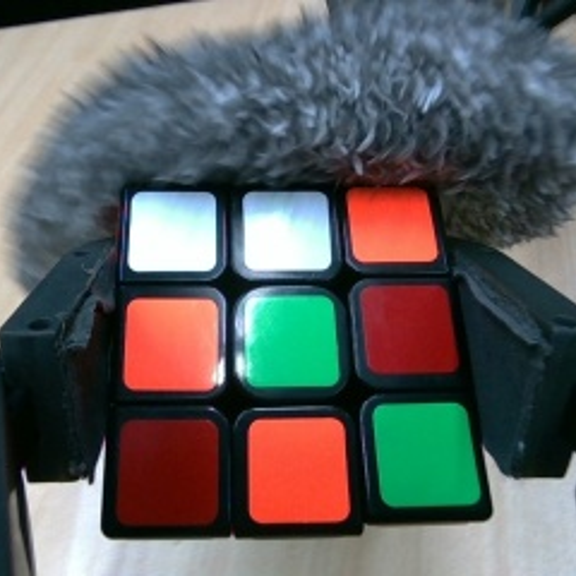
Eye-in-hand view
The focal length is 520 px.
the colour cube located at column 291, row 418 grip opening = 0.059m
